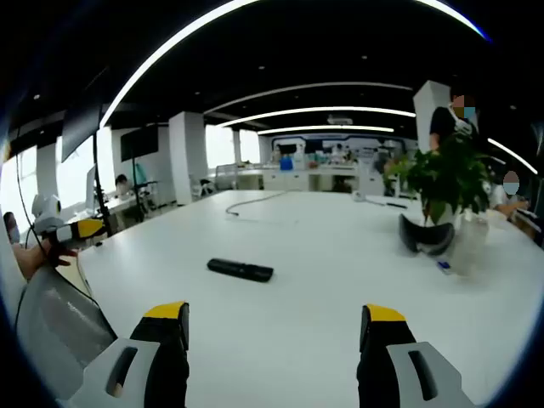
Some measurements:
The remote located at (240, 270) is at a depth of 0.35 meters.
From the viewpoint of this photo, the spot at (215, 152) is 4.37 meters away.
Along the camera's viewing axis, the spot at (408, 273) is 0.29 meters out.
Looking through the camera, the spot at (256, 251) is about 0.45 meters away.
